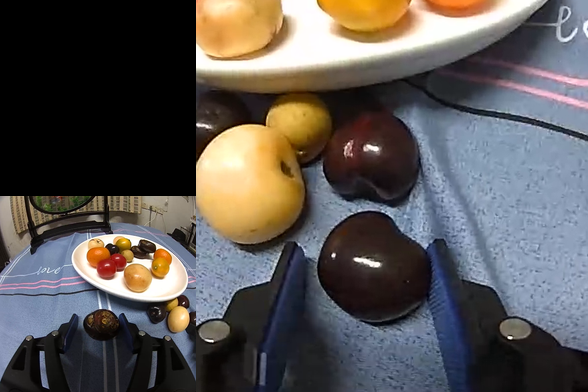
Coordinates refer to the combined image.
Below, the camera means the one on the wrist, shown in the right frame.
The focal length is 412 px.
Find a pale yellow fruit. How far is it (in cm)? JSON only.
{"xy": [248, 184], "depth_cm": 11.8}
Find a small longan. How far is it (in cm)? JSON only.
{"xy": [300, 123], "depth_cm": 14.4}
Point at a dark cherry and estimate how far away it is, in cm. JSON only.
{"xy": [375, 268], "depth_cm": 10.5}
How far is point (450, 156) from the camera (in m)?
0.147
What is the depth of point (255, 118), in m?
0.161
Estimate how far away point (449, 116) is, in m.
0.161
